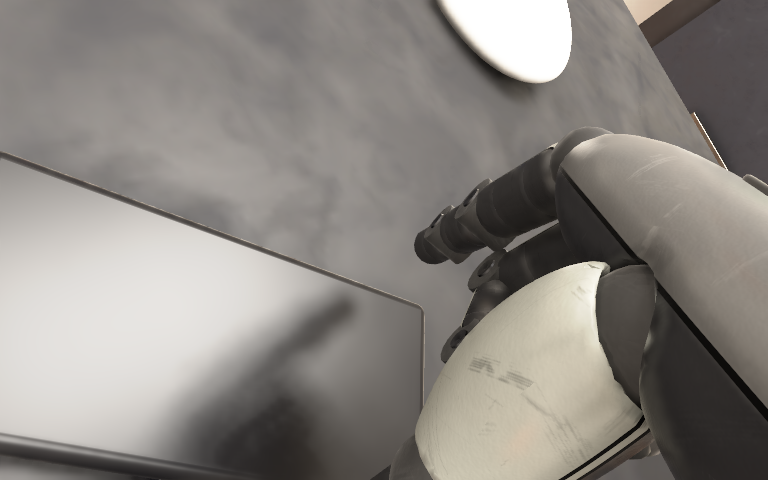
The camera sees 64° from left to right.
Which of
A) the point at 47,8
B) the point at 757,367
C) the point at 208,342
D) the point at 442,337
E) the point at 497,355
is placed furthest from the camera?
the point at 442,337

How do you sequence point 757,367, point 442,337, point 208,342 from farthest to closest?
1. point 442,337
2. point 208,342
3. point 757,367

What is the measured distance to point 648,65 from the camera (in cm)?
48.0

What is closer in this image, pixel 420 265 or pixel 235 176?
pixel 235 176

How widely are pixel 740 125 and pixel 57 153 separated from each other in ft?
4.94

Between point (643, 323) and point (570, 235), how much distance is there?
0.090 ft

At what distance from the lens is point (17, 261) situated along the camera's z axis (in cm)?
14.4

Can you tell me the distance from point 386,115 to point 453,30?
91mm

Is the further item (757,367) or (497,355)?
(497,355)

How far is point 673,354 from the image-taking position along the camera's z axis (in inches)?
2.54

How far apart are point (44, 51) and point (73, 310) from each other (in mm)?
82

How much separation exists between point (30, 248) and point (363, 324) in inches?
3.78

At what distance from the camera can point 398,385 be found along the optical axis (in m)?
0.20

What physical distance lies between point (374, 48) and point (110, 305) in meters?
0.17

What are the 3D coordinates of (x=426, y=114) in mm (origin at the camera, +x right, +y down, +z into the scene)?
(19, -57, 278)

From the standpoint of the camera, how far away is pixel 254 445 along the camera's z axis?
0.16 m

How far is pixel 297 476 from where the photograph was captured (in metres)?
0.16

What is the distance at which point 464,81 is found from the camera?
1.012ft

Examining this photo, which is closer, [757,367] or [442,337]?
[757,367]

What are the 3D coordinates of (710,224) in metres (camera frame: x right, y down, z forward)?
(0.038, -0.002, 0.072)

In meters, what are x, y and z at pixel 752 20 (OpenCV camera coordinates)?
(0.784, -0.467, 1.309)

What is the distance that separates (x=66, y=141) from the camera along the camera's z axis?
0.17 metres

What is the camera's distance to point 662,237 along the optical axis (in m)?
0.07
